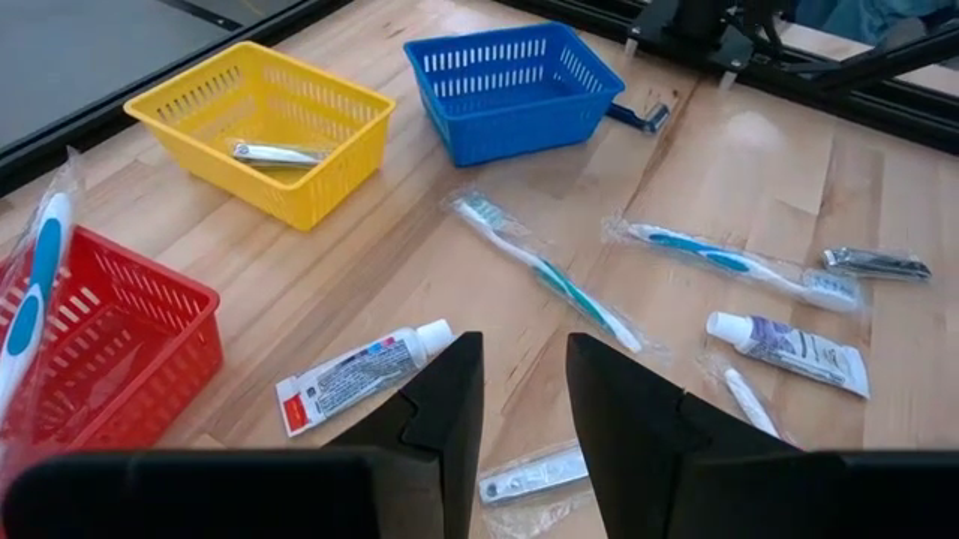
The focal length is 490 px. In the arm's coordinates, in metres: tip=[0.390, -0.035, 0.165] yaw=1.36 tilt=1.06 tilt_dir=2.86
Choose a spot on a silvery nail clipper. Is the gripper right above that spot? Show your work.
Silvery nail clipper: at (875, 264)
Going straight down, the gripper lands at: (464, 536)
Error right in the image ~ 0.300 m
Error up in the image ~ 0.182 m
Image right, in the arm's axes = (cos(yaw), sin(yaw)) = (cos(1.36), sin(1.36)) = (0.209, 0.978)
Image up, in the arm's axes = (-sin(yaw), cos(yaw)) = (-0.978, 0.209)
Move = error right * image right + error up * image up = 0.300 * (0.209, 0.978) + 0.182 * (-0.978, 0.209) = (-0.115, 0.331) m
Target = tip + move = (0.390, -0.035) + (-0.115, 0.331) = (0.275, 0.296) m
Length of the move = sqrt((-0.115)**2 + 0.331**2) = 0.350 m
Lined up (within 0.02 m)? 0.350 >= 0.02, so no
